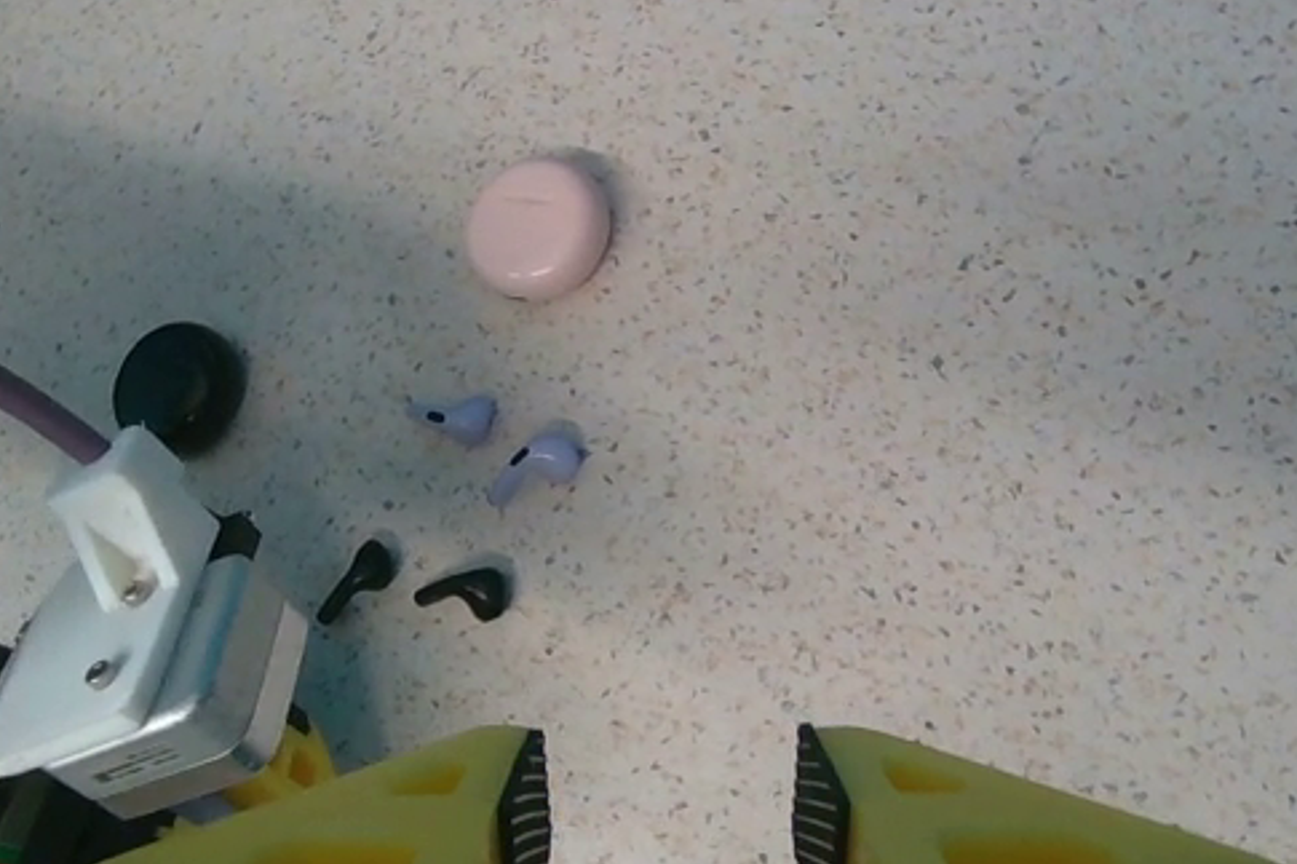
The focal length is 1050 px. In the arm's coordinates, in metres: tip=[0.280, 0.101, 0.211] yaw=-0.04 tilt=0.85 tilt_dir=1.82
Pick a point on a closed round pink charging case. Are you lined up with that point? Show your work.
Closed round pink charging case: at (538, 231)
Going straight down, the gripper lands at: (902, 764)
Error right in the picture ≈ -0.100 m
Error up in the picture ≈ 0.162 m
Picture right, in the arm's axes = (cos(yaw), sin(yaw)) = (cos(-0.04), sin(-0.04)) = (0.999, -0.040)
Picture up, in the arm's axes = (-sin(yaw), cos(yaw)) = (0.040, 0.999)
Move = error right * picture right + error up * picture up = -0.100 * (0.999, -0.040) + 0.162 * (0.040, 0.999) = (-0.093, 0.166) m
New position = tip + move = (0.280, 0.101) + (-0.093, 0.166) = (0.187, 0.267) m
Length of the move = sqrt((-0.093)^2 + 0.166^2) = 0.190 m
Lined up (within 0.02 m)? 0.190 >= 0.02, so no
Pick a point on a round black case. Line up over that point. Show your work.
Round black case: at (177, 386)
Going straight down, the gripper lands at: (902, 764)
Error right in the picture ≈ -0.238 m
Error up in the picture ≈ 0.126 m
Picture right, in the arm's axes = (cos(yaw), sin(yaw)) = (cos(-0.04), sin(-0.04)) = (0.999, -0.040)
Picture up, in the arm's axes = (-sin(yaw), cos(yaw)) = (0.040, 0.999)
Move = error right * picture right + error up * picture up = -0.238 * (0.999, -0.040) + 0.126 * (0.040, 0.999) = (-0.233, 0.135) m
New position = tip + move = (0.280, 0.101) + (-0.233, 0.135) = (0.047, 0.236) m
Length of the move = sqrt((-0.233)^2 + 0.135^2) = 0.269 m
Lined up before the move (within 0.02 m)? 0.269 >= 0.02, so no
